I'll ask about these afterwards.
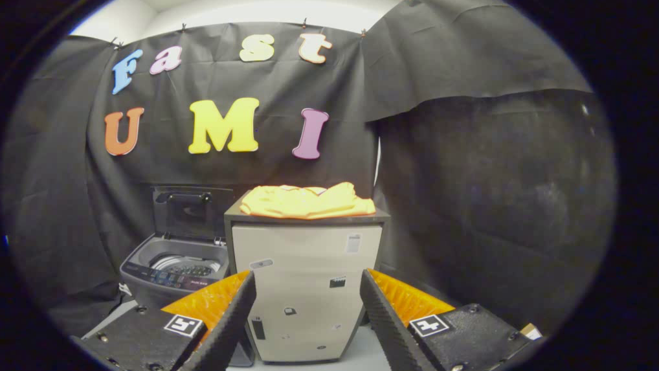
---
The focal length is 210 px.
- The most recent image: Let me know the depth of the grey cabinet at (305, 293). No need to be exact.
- Estimated at 49 centimetres.
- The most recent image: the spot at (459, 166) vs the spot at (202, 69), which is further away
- It would be the spot at (202, 69).
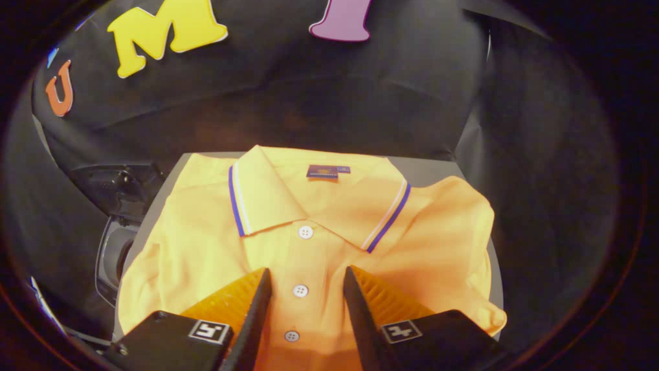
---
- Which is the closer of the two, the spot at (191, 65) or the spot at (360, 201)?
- Closer: the spot at (360, 201)
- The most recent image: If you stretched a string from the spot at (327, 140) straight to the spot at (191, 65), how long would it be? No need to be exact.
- That's roughly 47 centimetres.
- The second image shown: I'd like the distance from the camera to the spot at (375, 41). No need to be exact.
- The spot at (375, 41) sits about 34 centimetres away.
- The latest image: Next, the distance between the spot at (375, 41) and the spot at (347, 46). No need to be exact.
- Just about 6 centimetres.
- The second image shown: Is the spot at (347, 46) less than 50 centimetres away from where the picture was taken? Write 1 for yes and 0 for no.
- 1
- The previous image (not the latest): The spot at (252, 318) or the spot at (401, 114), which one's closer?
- That would be the spot at (252, 318).
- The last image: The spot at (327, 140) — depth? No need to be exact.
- I'd estimate 63 centimetres.
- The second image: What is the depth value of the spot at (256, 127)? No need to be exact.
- Around 58 centimetres.
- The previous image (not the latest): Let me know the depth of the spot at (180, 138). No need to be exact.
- I'd say 82 centimetres.
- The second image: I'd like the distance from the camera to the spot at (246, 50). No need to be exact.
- Somewhere near 34 centimetres.
